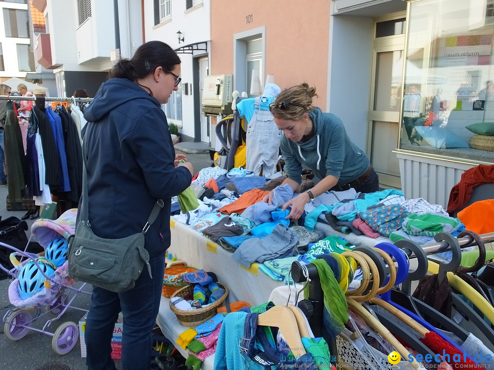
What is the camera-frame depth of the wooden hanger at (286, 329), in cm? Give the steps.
Edge pixels: (259, 314), (304, 353)
Actual span across the line of sight ≈ 16.8 cm
Span in pixels = √((304 − 259)² + (353 − 314)²) = 60 px
Focal length ≈ 390 px
Depth = focal length × actual span / span in pixels = 390 × 16.8 / 60 = 109.2 cm
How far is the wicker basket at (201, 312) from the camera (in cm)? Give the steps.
Edge pixels: (169, 302), (224, 302)
Actual span across the line of sight ≈ 34.3 cm
Span in pixels = 224 − 169 = 55 px
Depth = focal length × actual span / span in pixels = 390 × 34.3 / 55 = 243.2 cm
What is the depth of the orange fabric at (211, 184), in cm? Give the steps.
Edge pixels: (204, 183), (218, 191)
Actual span across the line of sight ≈ 16.3 cm
Span in pixels = √((218 − 204)² + (191 − 183)²) = 16 px
Depth = focal length × actual span / span in pixels = 390 × 16.3 / 16 = 397.3 cm
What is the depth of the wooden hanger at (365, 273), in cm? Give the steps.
Edge pixels: (358, 252), (358, 302)
Actual span across the line of sight ≈ 14.6 cm
Span in pixels = 302 − 252 = 50 px
Depth = focal length × actual span / span in pixels = 390 × 14.6 / 50 = 113.9 cm
